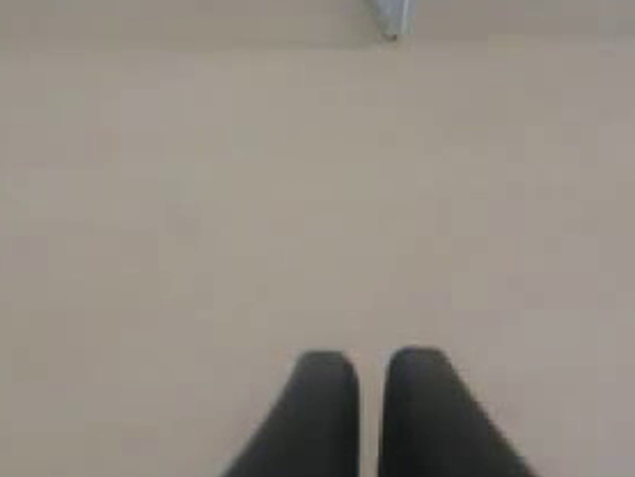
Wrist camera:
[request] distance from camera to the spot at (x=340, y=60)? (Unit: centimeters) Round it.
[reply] 59 cm.
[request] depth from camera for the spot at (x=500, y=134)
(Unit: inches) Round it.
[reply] 21 in.
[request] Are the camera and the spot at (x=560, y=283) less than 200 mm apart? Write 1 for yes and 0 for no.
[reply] 0
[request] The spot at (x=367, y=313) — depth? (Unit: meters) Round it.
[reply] 0.42 m.
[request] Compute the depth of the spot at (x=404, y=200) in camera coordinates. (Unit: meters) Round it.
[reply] 0.48 m.
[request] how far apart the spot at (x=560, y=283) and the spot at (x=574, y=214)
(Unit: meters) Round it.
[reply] 0.05 m.
